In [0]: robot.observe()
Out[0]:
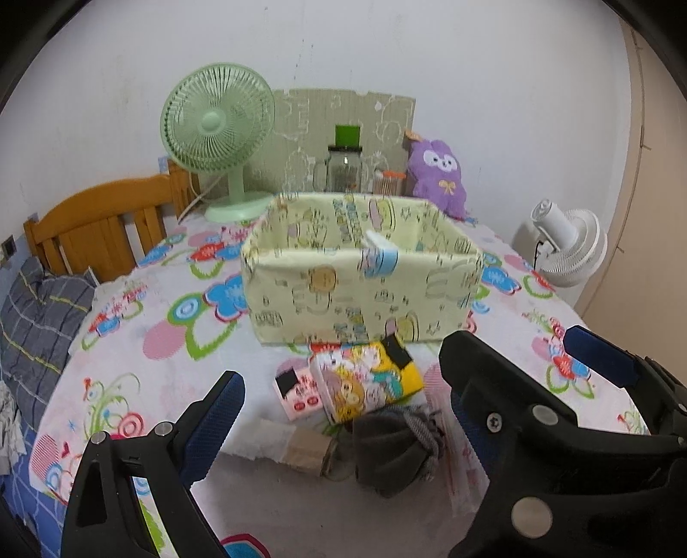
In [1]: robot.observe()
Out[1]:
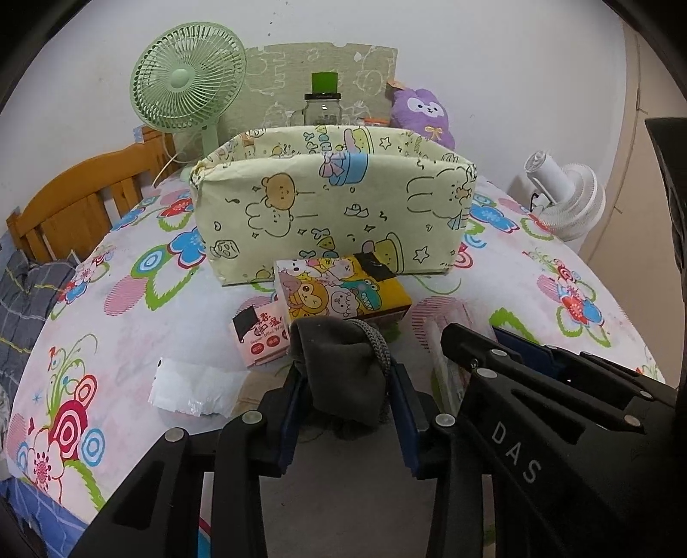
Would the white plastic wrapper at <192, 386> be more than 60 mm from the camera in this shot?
yes
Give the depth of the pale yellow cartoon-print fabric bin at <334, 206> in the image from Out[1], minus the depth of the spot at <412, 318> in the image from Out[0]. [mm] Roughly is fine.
-56 mm
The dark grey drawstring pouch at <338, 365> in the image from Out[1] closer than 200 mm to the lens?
yes
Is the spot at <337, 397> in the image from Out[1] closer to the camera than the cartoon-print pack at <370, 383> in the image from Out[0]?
yes
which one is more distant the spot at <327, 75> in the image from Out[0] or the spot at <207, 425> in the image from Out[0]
the spot at <327, 75> in the image from Out[0]
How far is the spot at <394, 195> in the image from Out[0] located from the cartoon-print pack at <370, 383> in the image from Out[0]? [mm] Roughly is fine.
roughly 543 mm
